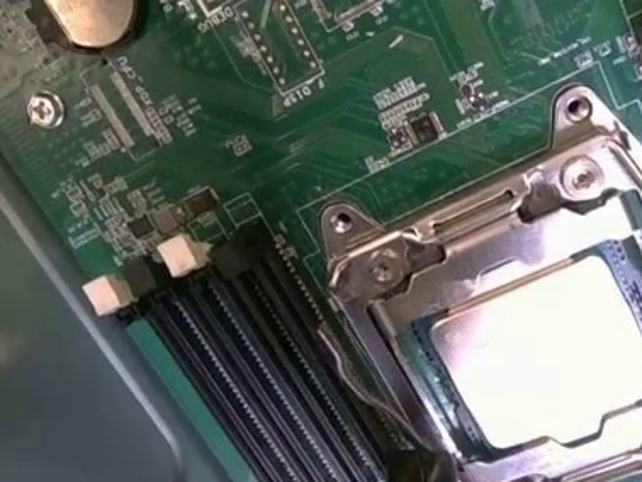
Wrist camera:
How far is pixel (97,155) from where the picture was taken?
15.7 cm
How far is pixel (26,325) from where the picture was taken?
14.8 cm
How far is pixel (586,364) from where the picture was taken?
14.7 cm
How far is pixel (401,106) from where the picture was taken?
14.2 cm
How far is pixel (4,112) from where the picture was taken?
15.7 cm
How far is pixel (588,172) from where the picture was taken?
13.4 cm
